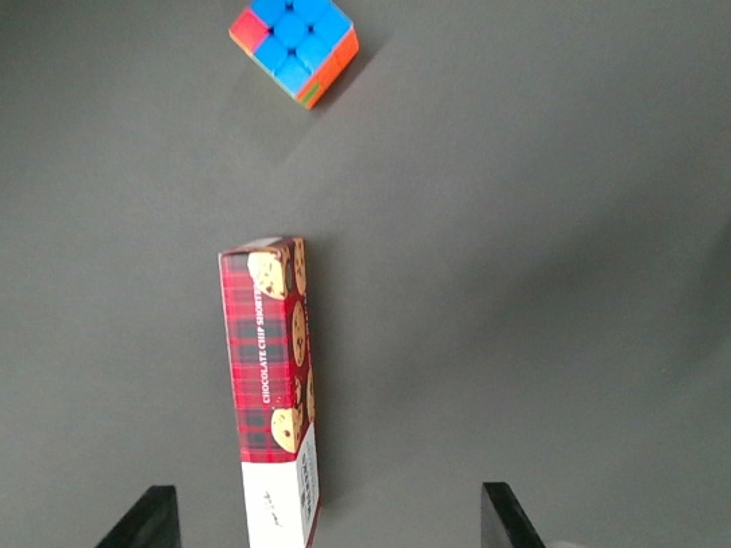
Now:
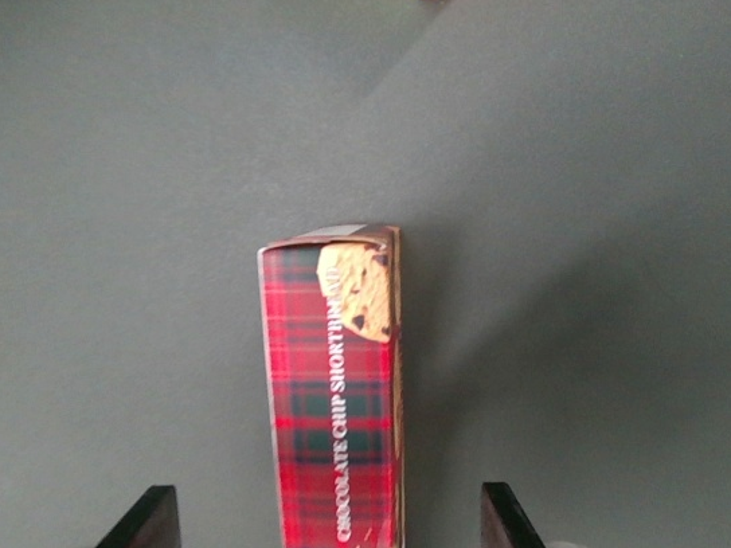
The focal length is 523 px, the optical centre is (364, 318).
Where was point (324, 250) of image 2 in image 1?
[251, 255]
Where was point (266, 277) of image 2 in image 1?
[222, 269]
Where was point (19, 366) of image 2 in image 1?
[68, 328]
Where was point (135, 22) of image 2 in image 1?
[143, 118]
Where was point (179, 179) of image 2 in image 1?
[171, 210]
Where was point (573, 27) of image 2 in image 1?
[395, 126]
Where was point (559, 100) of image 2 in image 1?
[391, 166]
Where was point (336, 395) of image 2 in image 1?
[259, 328]
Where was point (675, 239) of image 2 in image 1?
[460, 244]
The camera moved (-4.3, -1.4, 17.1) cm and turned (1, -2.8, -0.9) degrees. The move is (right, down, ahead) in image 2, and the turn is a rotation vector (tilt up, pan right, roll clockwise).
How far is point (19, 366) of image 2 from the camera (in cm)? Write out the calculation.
Match in image 1: (68, 328)
Lens distortion: small
With the camera's turn undone = (68, 328) rotated by (-1, 2.8, 0.9) degrees = (101, 332)
Disparity in x = 101 − 19 = 82 px
Pixels from centre = 101 − 364 = -263 px
Depth = (focal length × move right − pixels from centre × move ahead) / disparity = (523 × (-4.3) − (-263) × 17.1) / 82 = (-2248.9 − (-4497.3)) / 82 = 2248.4 / 82 = 27.4 cm
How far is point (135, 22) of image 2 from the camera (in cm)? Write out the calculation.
Match in image 1: (143, 118)
Lens distortion: small
With the camera's turn undone = (143, 118) rotated by (-1, 2.8, 0.9) degrees = (177, 129)
Disparity in y = 129 − 22 = 107 px
Pixels from centre = 129 − 318 = -189 px
Depth = (focal length × move down − pixels from centre × move ahead) / disparity = (523 × (-1.4) − (-189) × 17.1) / 107 = (-732.2 − (-3231.9)) / 107 = 2499.7 / 107 = 23.4 cm
